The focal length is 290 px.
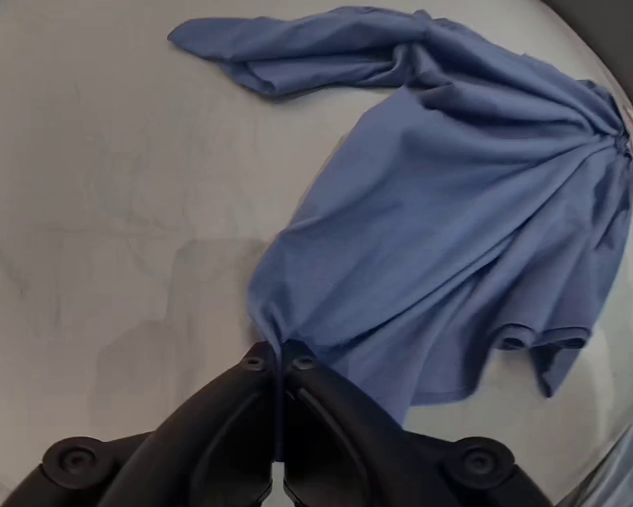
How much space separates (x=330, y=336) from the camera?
0.419 ft

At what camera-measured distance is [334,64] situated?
17.6 centimetres

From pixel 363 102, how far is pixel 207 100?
113 mm

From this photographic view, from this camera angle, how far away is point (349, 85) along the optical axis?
0.619ft

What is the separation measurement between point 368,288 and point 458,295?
0.055 m

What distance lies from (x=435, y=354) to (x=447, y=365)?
0.011 meters

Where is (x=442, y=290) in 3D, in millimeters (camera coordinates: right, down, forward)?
(67, 20, 144)

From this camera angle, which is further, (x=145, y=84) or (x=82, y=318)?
(x=145, y=84)

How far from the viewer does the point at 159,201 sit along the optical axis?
141 mm

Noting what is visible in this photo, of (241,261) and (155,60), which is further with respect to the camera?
(155,60)

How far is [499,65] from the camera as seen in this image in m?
0.180

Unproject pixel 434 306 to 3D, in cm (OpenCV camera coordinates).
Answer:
(6.3, 2.9, 14.4)

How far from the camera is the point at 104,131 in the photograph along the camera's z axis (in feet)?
0.478

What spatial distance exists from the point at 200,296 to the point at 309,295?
0.055 m

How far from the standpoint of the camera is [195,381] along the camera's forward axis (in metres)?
0.121

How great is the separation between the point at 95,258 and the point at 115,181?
1.93 inches

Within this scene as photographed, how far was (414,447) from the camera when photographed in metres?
0.059

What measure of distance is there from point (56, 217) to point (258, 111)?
0.151 meters

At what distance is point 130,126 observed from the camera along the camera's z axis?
150 mm

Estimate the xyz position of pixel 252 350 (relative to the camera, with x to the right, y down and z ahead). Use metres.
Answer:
(-0.023, 0.037, 0.102)

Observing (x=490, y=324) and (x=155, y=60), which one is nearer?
(x=490, y=324)
